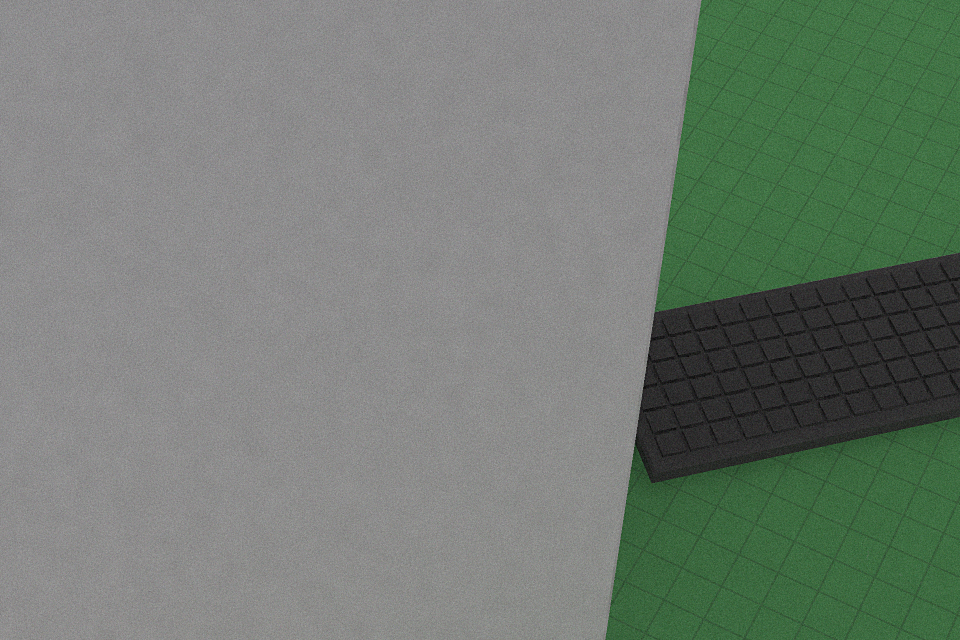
Need depth of the keyboard at x=801, y=367 from the camera. Answer: approximately 111.5 centimetres
is the spot at pixel x=24, y=83 nearer to camera compared to the spot at pixel x=761, y=359 Answer: yep
Compute the depth of the spot at pixel x=460, y=358 in camera coordinates. Answer: approximately 56.9 centimetres
What depth does the camera see the spot at pixel x=825, y=223 at? Answer: approximately 122.8 centimetres
How much farther away does the spot at pixel x=280, y=341 sit than the spot at pixel x=199, y=33? Answer: approximately 10.0 centimetres
camera to the spot at pixel x=20, y=197 distance pls Answer: approximately 46.3 centimetres
For the log: distance between the keyboard at x=801, y=367 and the spot at pixel x=761, y=359? Answer: approximately 2.7 centimetres
